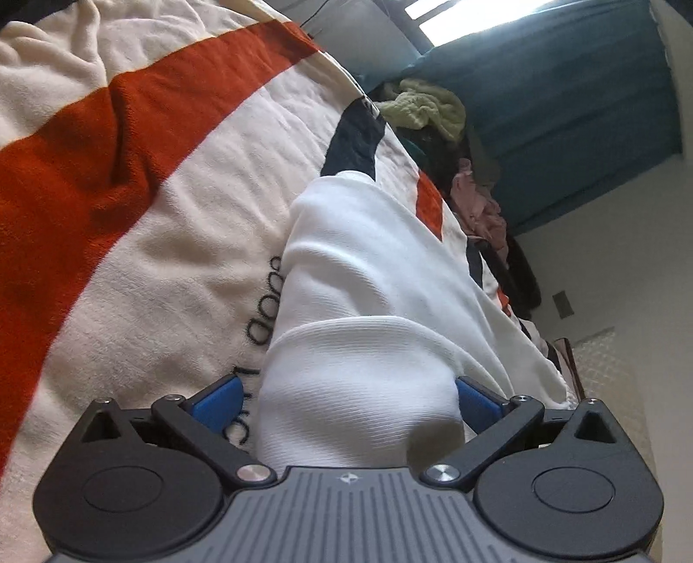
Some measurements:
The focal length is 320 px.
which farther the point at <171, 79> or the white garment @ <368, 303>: the point at <171, 79>
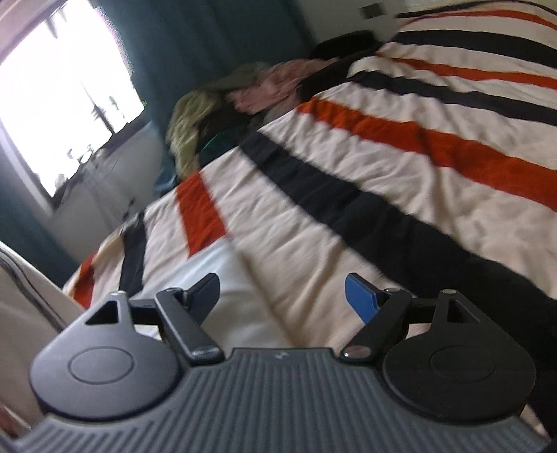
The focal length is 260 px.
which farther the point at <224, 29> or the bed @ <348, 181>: the point at <224, 29>
